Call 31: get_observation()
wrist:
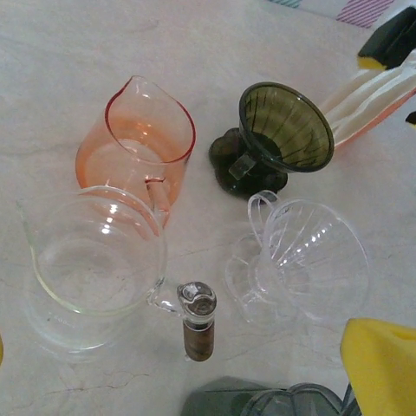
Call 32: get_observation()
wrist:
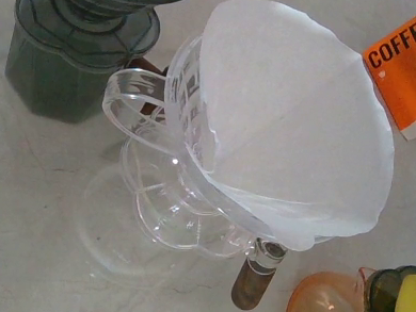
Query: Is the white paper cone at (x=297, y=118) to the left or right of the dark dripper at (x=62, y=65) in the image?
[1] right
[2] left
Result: 1
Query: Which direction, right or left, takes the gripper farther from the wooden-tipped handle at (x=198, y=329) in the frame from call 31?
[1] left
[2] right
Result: 1
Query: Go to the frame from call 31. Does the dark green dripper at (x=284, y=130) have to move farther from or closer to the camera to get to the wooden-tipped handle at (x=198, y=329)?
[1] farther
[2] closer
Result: 2
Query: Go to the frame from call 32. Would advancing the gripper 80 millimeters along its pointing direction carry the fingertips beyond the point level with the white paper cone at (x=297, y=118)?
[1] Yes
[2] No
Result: 2
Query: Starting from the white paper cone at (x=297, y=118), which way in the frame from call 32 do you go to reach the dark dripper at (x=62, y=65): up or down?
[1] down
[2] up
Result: 2
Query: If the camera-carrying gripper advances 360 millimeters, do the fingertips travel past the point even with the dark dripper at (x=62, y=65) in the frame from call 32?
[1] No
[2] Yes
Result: 2
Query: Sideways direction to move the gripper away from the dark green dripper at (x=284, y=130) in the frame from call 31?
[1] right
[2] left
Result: 2
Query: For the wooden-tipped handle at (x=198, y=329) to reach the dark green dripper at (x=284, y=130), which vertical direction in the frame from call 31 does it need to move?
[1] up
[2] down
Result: 1
